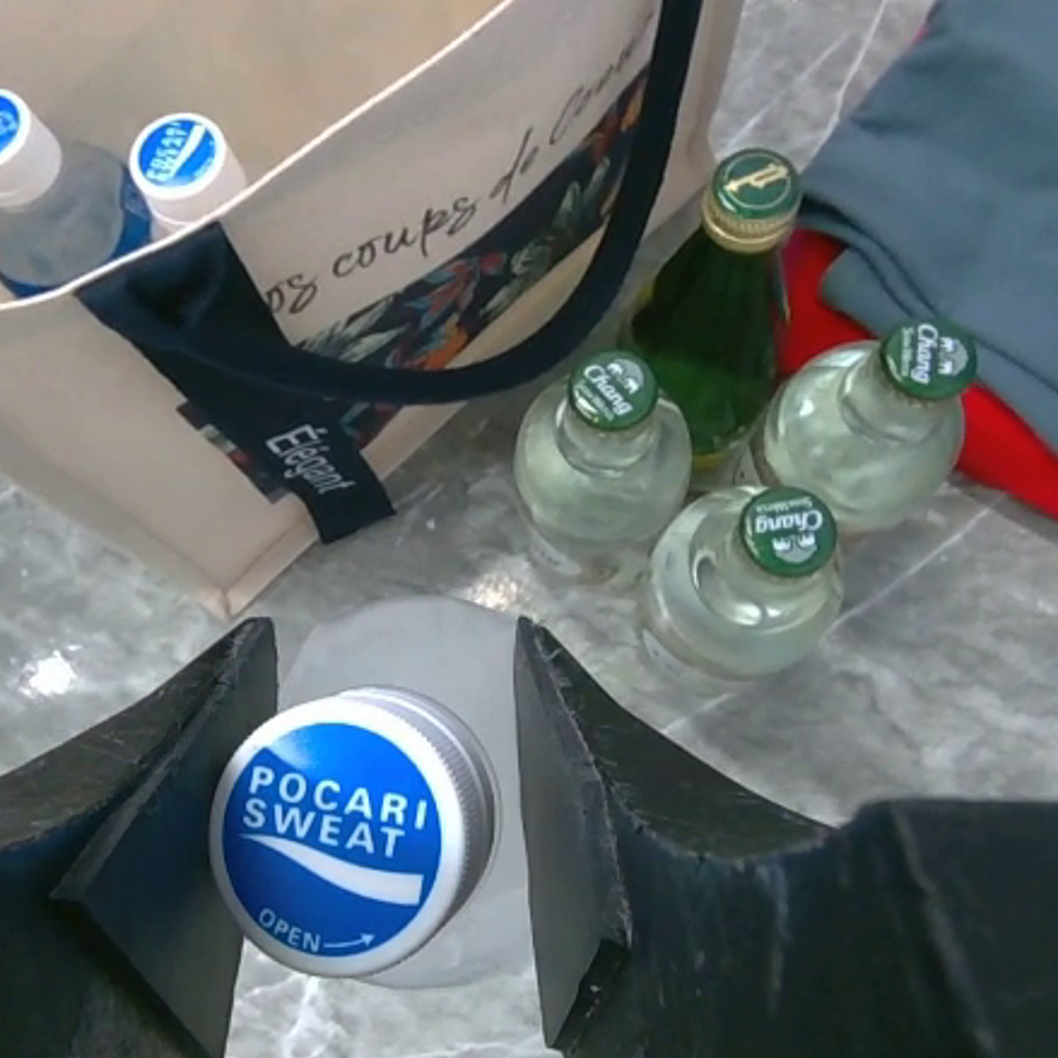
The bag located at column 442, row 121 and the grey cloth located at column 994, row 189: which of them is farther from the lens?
The grey cloth.
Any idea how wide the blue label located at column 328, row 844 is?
2.4 centimeters.
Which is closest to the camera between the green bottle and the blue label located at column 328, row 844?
The blue label.
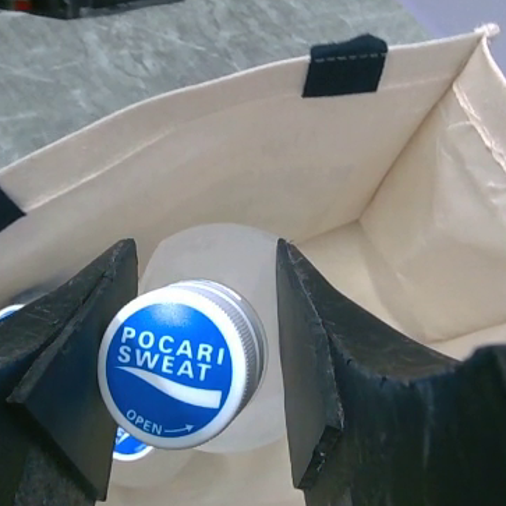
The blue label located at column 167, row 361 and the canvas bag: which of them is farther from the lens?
The canvas bag.
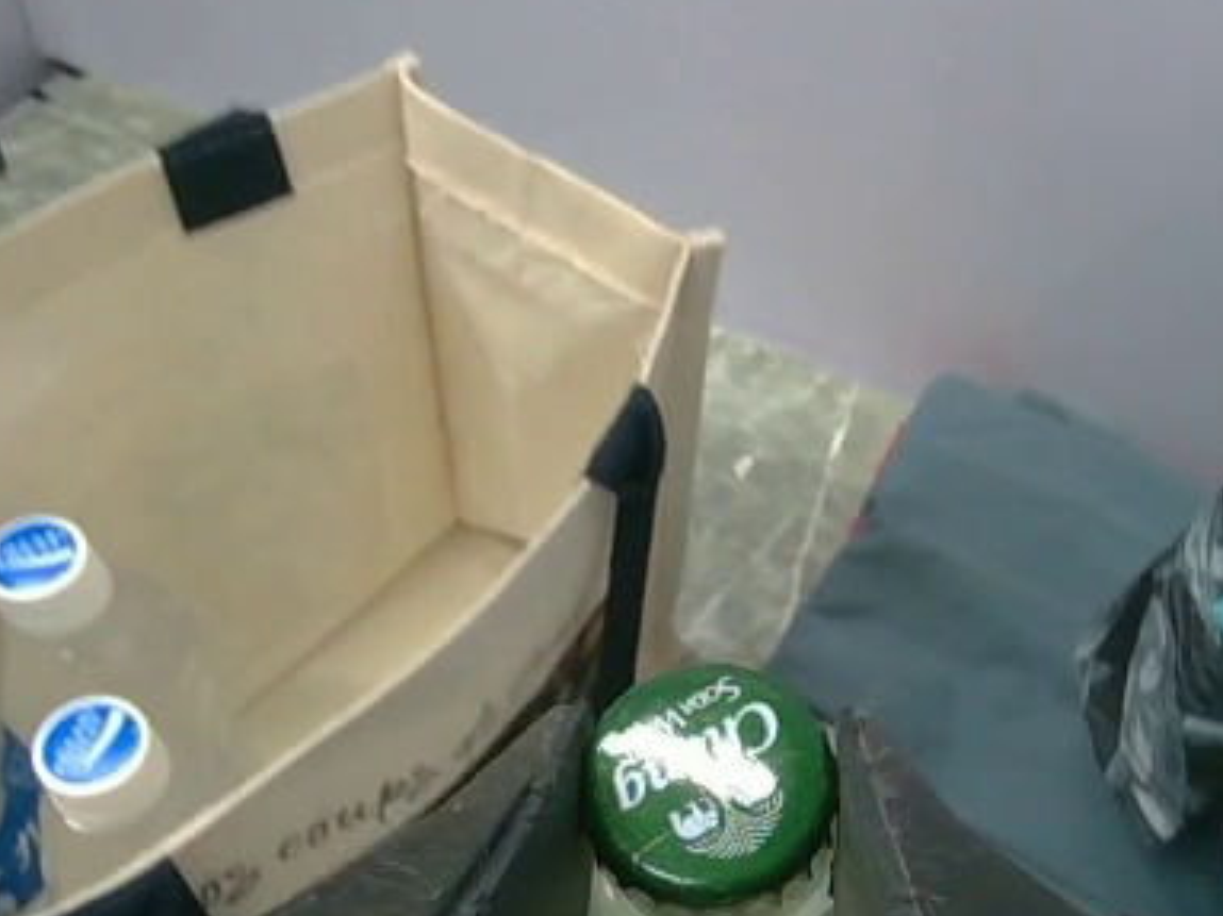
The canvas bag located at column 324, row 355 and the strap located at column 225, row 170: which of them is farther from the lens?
The canvas bag.
